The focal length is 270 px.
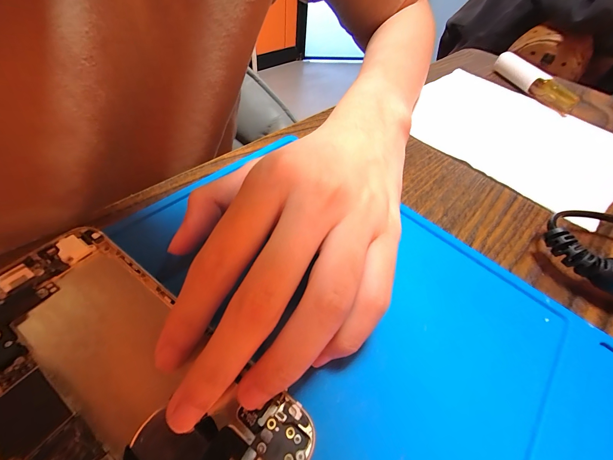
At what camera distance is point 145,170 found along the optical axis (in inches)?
9.18

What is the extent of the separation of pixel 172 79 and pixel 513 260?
0.26 metres

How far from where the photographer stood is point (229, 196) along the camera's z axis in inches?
4.83

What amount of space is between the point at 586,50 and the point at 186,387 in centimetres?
97.2

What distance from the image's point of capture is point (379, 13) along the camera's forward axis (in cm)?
24.5

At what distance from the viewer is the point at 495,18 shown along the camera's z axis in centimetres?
77.7

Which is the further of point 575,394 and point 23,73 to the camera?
point 23,73

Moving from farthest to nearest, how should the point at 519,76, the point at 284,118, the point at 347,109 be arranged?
the point at 284,118
the point at 519,76
the point at 347,109

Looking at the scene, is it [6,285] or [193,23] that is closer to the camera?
[6,285]

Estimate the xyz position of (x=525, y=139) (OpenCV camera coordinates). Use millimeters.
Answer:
(316, -130, 383)

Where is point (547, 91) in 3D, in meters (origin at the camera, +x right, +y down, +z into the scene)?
(0.247, -0.142, 0.272)

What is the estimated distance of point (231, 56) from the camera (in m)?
0.19

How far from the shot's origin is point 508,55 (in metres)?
0.30

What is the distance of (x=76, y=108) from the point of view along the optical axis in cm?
16.8

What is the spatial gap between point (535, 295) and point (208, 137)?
0.818 ft

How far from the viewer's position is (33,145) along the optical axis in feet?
0.57

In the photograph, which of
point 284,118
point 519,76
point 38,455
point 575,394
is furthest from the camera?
point 284,118

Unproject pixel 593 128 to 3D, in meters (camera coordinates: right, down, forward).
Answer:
(0.269, -0.095, 0.249)

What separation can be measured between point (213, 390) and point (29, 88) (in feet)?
0.69

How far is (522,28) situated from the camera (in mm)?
713

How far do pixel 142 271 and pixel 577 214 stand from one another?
23.4 cm

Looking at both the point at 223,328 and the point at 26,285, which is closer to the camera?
the point at 223,328

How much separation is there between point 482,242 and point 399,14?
235mm
